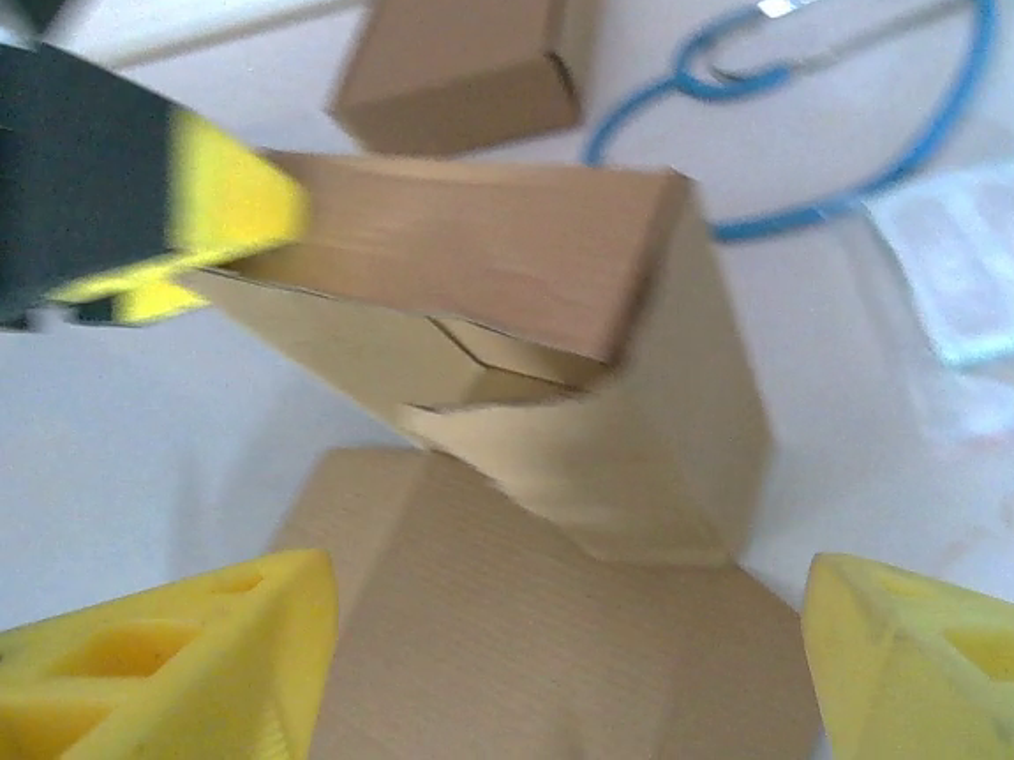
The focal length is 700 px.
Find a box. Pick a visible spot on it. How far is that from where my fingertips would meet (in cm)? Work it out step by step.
Where the fingertips would meet: at (570, 584), depth ≈ 9.4 cm
Box: at (471, 55), depth ≈ 39.4 cm
Ahead = object depth - fingertip depth = 39.4 - 9.4 = 30.0 cm
Right of the fingertips ≈ -5.2 cm
Down from the fingertips ≈ -19.4 cm
Total distance = sqrt(ahead^2 + right^2 + down^2) = sqrt(30.0^2 + (-5.2)^2 + (-19.4)^2) = 36.1 cm
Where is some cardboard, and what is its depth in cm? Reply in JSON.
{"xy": [496, 644], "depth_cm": 26.7}
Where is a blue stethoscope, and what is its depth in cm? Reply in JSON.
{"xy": [723, 85], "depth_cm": 37.9}
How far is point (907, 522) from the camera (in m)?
0.239
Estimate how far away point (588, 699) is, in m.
0.245
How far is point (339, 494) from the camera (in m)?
0.330
